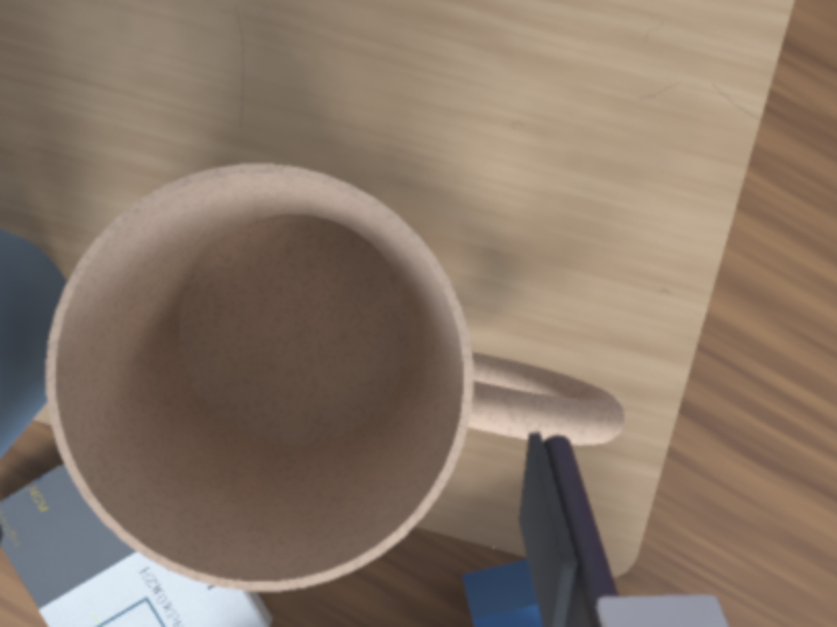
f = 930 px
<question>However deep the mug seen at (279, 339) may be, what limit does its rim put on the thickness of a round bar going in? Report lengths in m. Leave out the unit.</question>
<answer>0.08</answer>
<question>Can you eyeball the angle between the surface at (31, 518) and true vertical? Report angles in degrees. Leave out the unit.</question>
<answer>90</answer>
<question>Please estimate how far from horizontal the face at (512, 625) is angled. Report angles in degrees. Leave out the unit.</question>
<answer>0</answer>
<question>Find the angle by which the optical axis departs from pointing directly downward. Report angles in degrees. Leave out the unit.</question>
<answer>6</answer>
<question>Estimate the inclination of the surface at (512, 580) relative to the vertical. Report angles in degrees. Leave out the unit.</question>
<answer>0</answer>
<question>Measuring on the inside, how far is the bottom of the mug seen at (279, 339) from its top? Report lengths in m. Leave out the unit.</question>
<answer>0.08</answer>
